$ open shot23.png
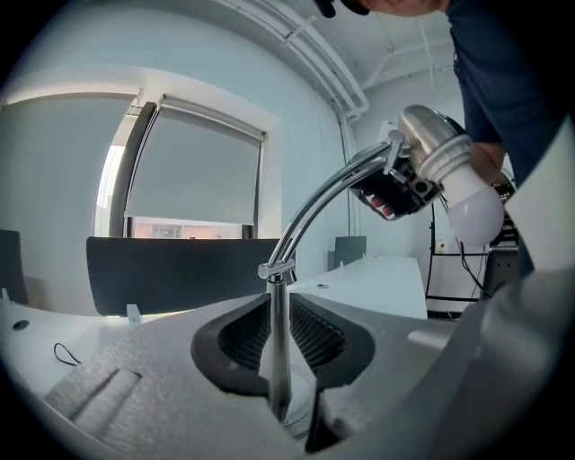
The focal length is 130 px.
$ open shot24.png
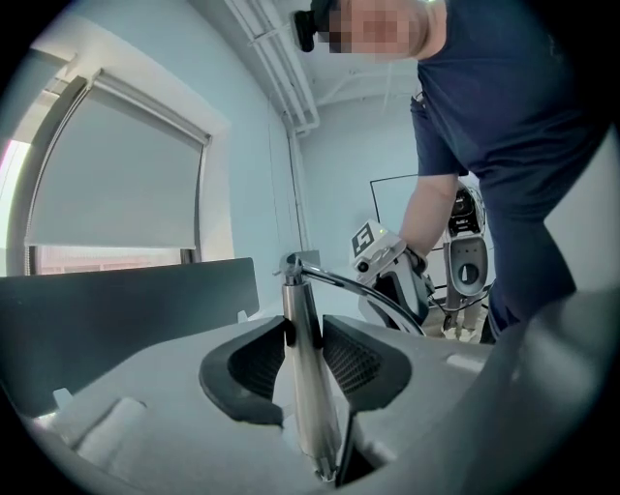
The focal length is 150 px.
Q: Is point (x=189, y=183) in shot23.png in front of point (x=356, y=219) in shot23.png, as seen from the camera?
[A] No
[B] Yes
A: B
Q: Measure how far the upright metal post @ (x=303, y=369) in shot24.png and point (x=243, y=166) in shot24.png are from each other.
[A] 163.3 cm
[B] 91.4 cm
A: B
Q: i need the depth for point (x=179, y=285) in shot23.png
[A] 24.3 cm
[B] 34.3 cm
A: B
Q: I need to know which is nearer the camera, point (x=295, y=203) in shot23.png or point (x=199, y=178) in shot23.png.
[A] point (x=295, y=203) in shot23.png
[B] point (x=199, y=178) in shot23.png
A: B
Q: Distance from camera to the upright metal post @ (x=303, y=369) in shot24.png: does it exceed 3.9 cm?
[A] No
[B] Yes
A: B
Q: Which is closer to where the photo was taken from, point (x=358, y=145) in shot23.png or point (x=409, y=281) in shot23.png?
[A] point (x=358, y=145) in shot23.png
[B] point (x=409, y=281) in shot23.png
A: B
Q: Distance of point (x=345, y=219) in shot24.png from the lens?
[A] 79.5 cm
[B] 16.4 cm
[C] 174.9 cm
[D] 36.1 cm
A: C
